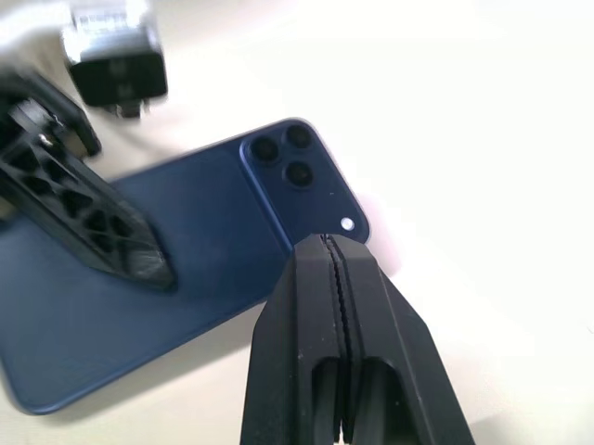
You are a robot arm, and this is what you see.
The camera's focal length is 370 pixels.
[request] Which of the spot at pixel x=268, y=133 and the spot at pixel x=251, y=365 is at the greater distance from the camera?
[reply] the spot at pixel x=268, y=133
[request] I'm trying to tell which is farther from the camera, the spot at pixel x=434, y=351 or the spot at pixel x=135, y=349.
[reply] the spot at pixel x=135, y=349
[request] Taking depth into account, what's the distance between the spot at pixel x=251, y=365 and the spot at pixel x=418, y=330?
[reply] ~30 millimeters
[request] Quick one: depth of the spot at pixel x=389, y=316?
[reply] ~65 millimeters
[request] Say which is more distant from the camera: the spot at pixel x=94, y=354 or the spot at pixel x=418, y=330.
[reply] the spot at pixel x=94, y=354
[request] From the spot at pixel x=434, y=351, how far is the spot at pixel x=94, y=354?
[reply] ~108 millimeters
[request] Say how far the spot at pixel x=268, y=133 is from the spot at pixel x=135, y=349.
[reply] ~98 millimeters
